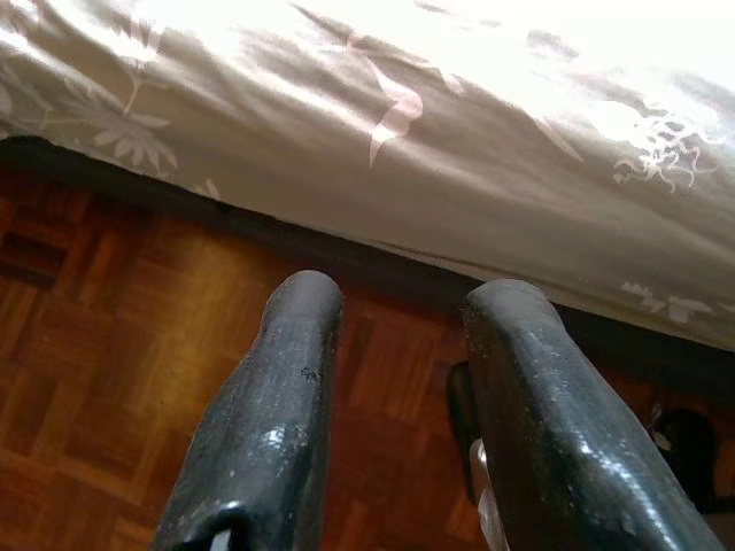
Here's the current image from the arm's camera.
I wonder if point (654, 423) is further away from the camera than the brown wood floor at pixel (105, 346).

nope

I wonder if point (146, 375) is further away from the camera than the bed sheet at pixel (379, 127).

yep

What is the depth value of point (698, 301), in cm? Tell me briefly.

Looking through the camera, point (698, 301) is about 33.1 centimetres away.

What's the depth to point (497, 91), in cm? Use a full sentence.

In this image, the depth of point (497, 91) is roughly 28.2 centimetres.

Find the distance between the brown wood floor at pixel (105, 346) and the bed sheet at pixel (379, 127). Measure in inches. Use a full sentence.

Going straight from the brown wood floor at pixel (105, 346) to the bed sheet at pixel (379, 127) covers 26.0 inches.

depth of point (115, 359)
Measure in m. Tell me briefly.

Point (115, 359) lies at roughly 0.739 metres from the camera.

